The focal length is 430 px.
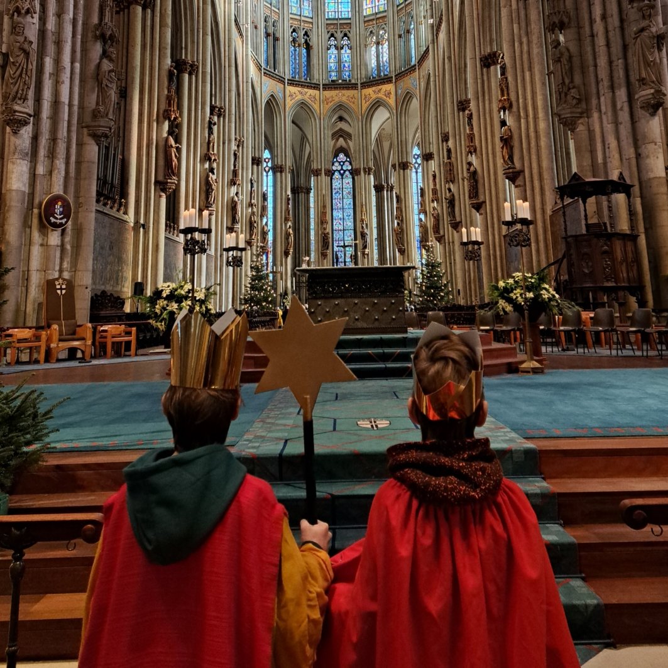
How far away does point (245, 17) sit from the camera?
2130 cm

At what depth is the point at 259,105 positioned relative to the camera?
78.1 feet

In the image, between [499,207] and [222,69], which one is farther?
[222,69]

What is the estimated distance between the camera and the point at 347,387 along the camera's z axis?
459 centimetres

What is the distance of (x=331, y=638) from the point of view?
100 cm

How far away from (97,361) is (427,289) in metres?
10.6

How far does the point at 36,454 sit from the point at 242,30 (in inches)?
975

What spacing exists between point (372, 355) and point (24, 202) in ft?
24.8

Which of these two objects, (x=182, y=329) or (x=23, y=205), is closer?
(x=182, y=329)

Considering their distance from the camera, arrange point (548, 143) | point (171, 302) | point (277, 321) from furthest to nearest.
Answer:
point (277, 321)
point (548, 143)
point (171, 302)

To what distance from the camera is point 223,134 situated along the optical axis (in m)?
18.9

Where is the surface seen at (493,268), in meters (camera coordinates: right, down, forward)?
(5.35, -2.19, 14.33)

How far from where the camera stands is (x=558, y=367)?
550cm

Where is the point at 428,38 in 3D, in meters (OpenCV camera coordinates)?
(5.05, -15.81, 22.88)

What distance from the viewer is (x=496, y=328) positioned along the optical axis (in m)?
8.38

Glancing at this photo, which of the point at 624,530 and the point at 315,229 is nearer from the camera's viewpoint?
the point at 624,530

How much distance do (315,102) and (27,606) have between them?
2909 cm

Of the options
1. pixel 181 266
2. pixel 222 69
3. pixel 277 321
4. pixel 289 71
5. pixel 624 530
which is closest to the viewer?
pixel 624 530

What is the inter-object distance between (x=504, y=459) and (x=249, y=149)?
73.7ft

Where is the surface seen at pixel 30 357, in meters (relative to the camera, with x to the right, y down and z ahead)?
(-5.38, 0.41, 7.57)

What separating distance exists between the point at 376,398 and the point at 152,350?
28.3 ft

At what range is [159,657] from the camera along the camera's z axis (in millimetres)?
811

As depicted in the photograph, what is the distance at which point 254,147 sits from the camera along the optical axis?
2338 cm
